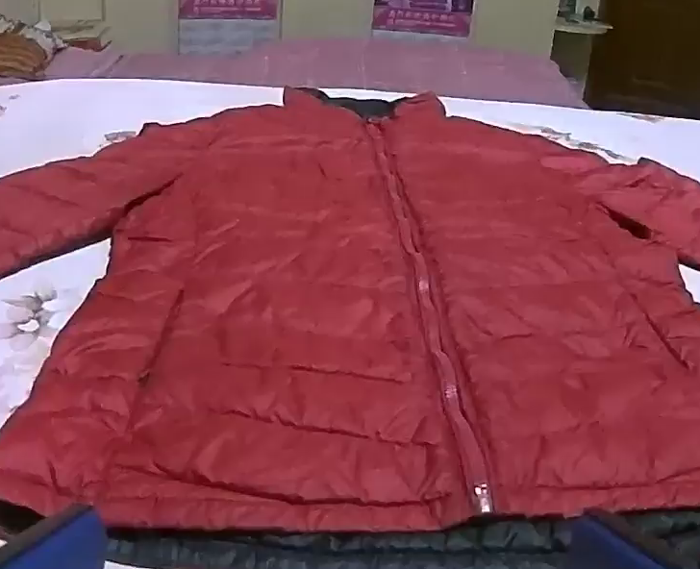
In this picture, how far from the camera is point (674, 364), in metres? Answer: 0.422 metres
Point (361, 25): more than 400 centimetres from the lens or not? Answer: No
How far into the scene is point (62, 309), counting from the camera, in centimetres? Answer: 44.1 centimetres
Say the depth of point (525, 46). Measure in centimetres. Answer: 280.6 centimetres
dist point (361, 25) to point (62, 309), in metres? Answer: 2.534 metres
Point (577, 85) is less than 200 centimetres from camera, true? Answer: No
